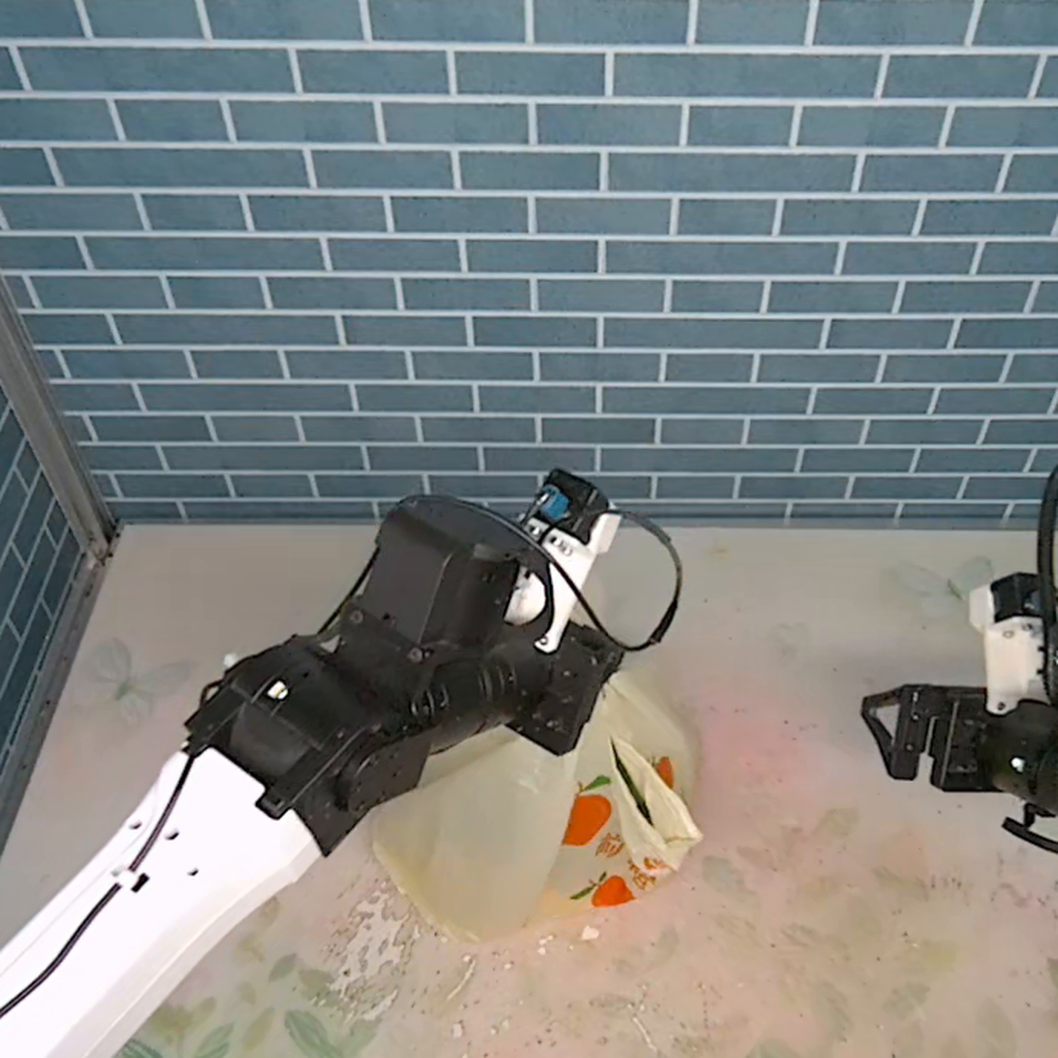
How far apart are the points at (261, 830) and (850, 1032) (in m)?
0.597
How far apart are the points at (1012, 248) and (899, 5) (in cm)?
25.2
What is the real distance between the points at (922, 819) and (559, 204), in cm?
63.4
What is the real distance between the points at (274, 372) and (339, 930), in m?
0.544
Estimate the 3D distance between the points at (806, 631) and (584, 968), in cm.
41.3
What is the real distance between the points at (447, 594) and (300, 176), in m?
0.607
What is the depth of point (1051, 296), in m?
1.054
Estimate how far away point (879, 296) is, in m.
1.051
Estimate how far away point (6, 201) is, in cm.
97.5
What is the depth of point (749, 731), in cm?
106.7
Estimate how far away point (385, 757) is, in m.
0.491
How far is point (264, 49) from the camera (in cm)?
88.1
